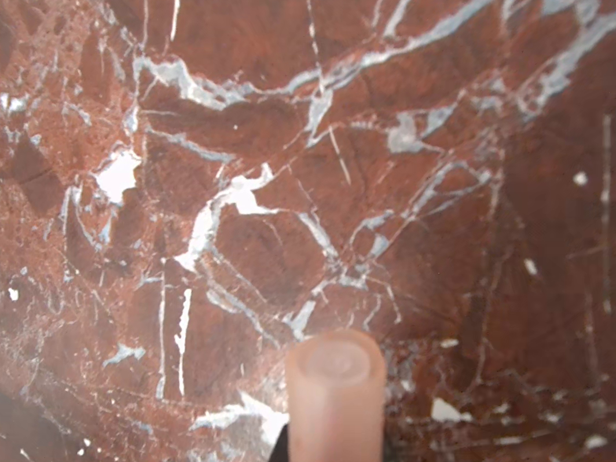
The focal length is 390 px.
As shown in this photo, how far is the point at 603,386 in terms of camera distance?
75 millimetres

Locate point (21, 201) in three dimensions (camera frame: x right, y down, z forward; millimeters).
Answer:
(-113, -11, 162)

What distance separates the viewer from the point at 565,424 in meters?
0.08

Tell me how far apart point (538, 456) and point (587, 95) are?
70mm

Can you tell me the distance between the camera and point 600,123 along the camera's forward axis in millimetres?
71

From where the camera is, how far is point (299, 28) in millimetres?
99

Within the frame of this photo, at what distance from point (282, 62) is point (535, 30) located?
0.06 m

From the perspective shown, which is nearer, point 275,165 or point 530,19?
point 530,19

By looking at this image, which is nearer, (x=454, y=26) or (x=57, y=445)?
(x=454, y=26)

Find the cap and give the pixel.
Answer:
(334, 409)

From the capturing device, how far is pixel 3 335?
6.89 inches

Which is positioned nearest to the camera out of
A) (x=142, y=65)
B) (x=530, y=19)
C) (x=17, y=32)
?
(x=530, y=19)

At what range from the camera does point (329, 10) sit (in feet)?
0.31

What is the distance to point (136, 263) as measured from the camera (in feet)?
0.44

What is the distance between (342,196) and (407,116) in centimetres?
2.4

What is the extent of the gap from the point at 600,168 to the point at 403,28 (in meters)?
0.05

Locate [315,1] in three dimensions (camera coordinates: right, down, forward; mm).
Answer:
(2, -54, 96)

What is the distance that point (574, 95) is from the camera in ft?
0.24
